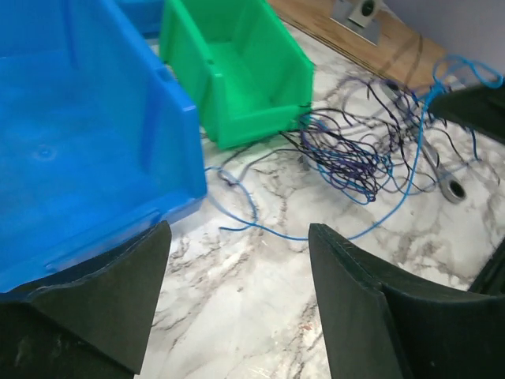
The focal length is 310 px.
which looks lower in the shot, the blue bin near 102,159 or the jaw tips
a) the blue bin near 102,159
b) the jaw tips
b
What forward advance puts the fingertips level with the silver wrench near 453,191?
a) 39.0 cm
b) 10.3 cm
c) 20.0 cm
c
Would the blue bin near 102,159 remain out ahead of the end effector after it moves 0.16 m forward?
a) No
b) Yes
a
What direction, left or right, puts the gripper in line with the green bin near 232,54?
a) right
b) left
b
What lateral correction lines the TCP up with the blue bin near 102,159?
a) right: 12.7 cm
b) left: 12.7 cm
b
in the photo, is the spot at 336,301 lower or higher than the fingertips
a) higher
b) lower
b
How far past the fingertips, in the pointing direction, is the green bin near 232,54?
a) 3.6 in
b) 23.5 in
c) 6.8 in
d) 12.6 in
d
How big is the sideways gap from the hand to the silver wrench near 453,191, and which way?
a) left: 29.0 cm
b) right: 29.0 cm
b
